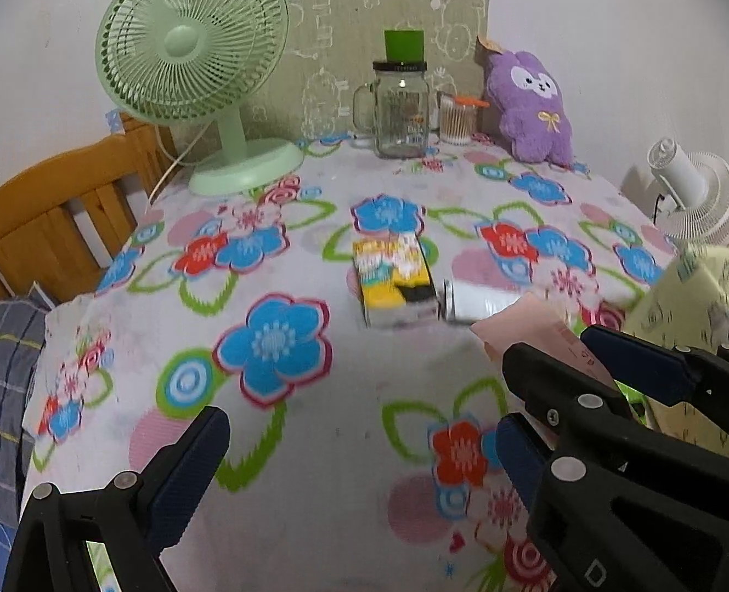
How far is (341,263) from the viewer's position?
280 millimetres

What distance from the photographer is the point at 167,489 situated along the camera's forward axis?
0.209 ft

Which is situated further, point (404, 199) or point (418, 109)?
point (418, 109)

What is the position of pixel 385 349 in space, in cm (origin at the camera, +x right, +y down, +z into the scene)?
(1.4, 3.5, 21.5)

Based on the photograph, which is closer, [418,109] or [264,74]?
[264,74]

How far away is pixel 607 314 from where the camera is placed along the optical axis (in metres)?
0.23

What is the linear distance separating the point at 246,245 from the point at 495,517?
0.972 feet

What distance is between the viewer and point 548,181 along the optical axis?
1.315 ft

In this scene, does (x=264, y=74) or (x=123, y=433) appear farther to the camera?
(x=264, y=74)

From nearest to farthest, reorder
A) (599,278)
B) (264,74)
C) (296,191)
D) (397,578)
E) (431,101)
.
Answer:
(397,578), (599,278), (264,74), (296,191), (431,101)

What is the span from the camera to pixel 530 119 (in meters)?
0.42

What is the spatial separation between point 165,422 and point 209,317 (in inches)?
3.58

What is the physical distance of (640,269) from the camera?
0.27 m

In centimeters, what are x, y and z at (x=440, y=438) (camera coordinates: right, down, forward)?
(4.2, 7.7, 16.9)

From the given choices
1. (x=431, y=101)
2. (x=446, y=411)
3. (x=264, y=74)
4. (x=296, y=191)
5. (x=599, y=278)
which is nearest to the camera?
(x=446, y=411)

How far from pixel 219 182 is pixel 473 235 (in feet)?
1.04

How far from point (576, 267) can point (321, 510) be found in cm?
28.5

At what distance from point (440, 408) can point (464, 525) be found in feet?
0.23

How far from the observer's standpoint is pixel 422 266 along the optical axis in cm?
23.6

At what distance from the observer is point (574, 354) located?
0.11 metres

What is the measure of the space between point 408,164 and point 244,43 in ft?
0.86

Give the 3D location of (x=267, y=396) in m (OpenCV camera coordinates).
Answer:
(-0.059, 0.060, 0.193)

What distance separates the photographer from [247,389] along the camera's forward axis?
196 millimetres
